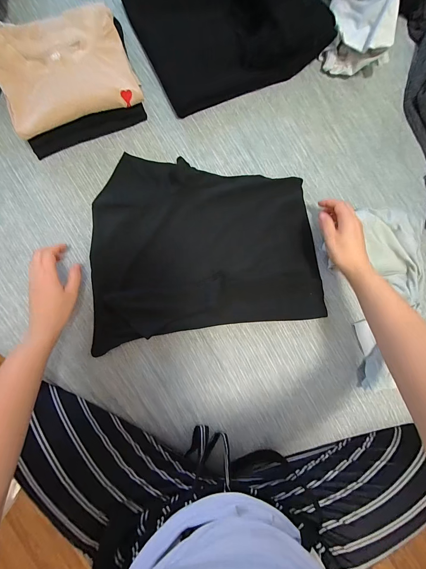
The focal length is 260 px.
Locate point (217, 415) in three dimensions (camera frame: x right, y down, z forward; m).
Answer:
(0.008, 0.248, 0.493)

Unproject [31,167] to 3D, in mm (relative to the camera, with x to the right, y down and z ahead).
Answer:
(-339, -217, 482)

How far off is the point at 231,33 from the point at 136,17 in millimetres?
185

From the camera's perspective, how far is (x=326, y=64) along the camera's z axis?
1.762ft

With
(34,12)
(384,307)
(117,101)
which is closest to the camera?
(384,307)

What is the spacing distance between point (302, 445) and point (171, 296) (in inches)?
15.32

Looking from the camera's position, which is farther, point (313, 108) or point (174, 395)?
point (313, 108)

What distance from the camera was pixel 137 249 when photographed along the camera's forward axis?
0.479 metres

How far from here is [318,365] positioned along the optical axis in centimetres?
50.6

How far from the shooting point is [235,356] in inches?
19.56

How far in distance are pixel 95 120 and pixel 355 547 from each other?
0.824 meters

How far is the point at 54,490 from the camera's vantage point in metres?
0.393

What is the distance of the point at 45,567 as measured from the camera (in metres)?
0.850

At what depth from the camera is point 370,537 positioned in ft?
1.369

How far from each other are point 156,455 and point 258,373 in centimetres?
23.8

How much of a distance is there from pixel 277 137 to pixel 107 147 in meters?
0.329

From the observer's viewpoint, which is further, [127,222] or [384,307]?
[127,222]

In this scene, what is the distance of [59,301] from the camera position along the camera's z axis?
0.383 metres

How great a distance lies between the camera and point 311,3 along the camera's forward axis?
43.9cm

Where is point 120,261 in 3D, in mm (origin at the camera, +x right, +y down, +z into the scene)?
(-168, -40, 469)

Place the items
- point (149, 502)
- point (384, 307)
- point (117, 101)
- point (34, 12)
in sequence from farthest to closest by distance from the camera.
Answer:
point (34, 12) → point (117, 101) → point (149, 502) → point (384, 307)

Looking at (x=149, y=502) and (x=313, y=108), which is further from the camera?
(x=313, y=108)

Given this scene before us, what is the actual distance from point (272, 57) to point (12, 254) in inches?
23.28
